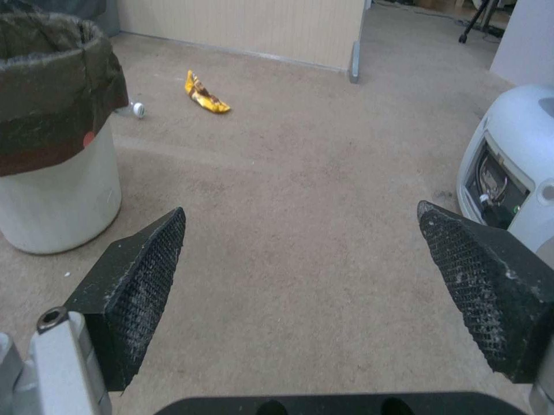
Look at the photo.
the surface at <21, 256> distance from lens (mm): 506
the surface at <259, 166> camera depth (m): 0.794
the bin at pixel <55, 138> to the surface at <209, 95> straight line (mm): 663
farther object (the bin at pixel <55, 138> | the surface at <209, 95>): surface at <209, 95>
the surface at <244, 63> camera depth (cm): 136.7
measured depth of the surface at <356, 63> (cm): 136.8
